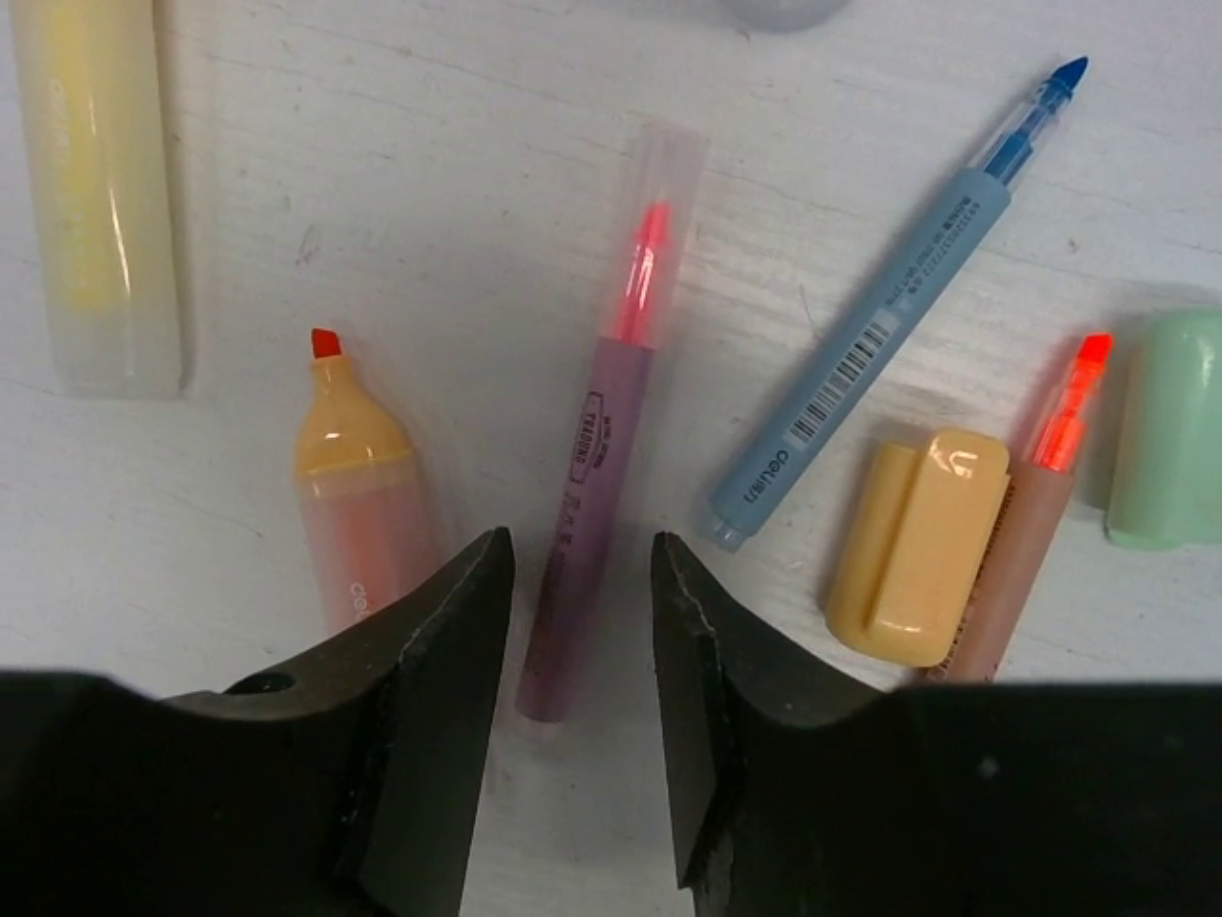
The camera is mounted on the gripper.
Query: Tell me how wide the purple pen at (669,163) is. Use centimeters.
Result: 1.1
Query: Determine the physical width of the blue pen at (965,211). Use centimeters.
Result: 1.1
Query: depth from camera for the orange marker at (371,533)
Use centimeters.
Result: 14.1
Query: Give an estimate of the overall length of the purple pen at (669,163). Use centimeters.
Result: 11.9
Query: So how far is the yellow marker at (86,52) from the orange marker at (371,533), in centimeters?
Result: 9.8
